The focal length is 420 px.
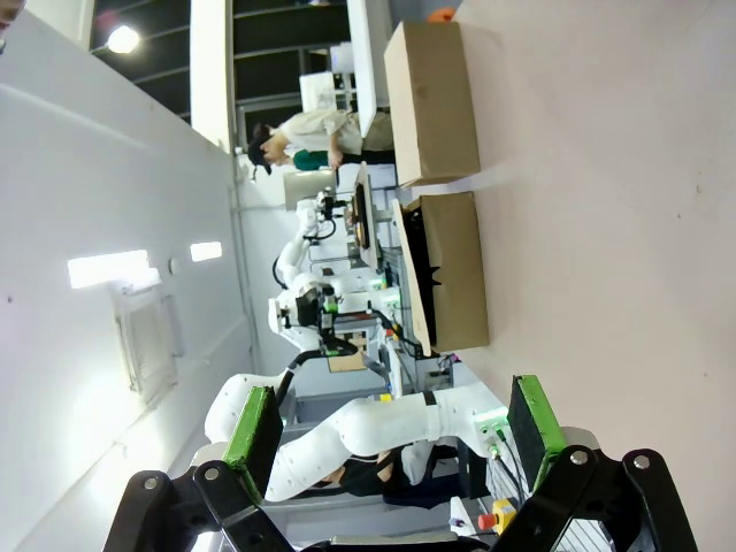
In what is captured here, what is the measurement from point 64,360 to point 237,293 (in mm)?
3860

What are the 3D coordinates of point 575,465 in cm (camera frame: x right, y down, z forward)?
(5.2, 4.6, 9.1)

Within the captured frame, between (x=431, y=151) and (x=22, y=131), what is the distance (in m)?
2.085

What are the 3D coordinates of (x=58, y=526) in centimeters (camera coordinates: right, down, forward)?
(-154.9, 120.8, 141.8)

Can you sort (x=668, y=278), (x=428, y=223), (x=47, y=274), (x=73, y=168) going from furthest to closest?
(x=73, y=168), (x=47, y=274), (x=428, y=223), (x=668, y=278)

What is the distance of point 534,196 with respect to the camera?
42.6 centimetres

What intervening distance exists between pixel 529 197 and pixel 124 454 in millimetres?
2810

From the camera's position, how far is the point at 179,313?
140.30 inches

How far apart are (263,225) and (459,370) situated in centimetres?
407.7

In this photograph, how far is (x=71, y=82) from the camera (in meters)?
1.843

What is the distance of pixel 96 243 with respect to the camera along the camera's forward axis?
224.0 cm

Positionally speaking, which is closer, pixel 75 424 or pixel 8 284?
pixel 8 284

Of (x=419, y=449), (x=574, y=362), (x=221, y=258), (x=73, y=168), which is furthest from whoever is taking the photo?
(x=221, y=258)

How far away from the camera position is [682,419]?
22.4 cm

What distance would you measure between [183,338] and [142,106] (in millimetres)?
2077

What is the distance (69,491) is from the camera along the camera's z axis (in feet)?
5.254

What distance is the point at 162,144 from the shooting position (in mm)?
3330

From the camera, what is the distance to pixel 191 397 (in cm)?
357.4

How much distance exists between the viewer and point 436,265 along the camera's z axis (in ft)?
1.999

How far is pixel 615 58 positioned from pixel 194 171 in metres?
4.591

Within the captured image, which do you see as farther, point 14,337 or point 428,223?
point 14,337

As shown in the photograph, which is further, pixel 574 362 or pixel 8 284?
pixel 8 284

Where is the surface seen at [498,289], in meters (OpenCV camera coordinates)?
(0.181, 0.007, 0.567)
